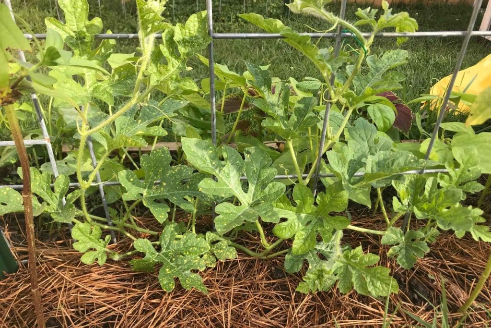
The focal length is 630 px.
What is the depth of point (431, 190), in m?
0.897
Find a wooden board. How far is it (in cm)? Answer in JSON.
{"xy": [173, 147], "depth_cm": 120.7}
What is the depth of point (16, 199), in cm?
89.7
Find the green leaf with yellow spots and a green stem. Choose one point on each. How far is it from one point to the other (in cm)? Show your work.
Green leaf with yellow spots: pixel (233, 185), depth: about 89.8 cm
Green stem: pixel (329, 144), depth: about 92.9 cm
Gap in the image plane: about 15.3 cm
Depth gap = 92.9 - 89.8 = 3.1 cm
Total distance = sqrt(gap in the image plane^2 + depth gap^2) = sqrt(15.3^2 + 3.1^2) = 15.6 cm
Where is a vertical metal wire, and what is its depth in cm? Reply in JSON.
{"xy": [100, 186], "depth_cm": 95.5}
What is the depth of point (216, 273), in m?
0.973
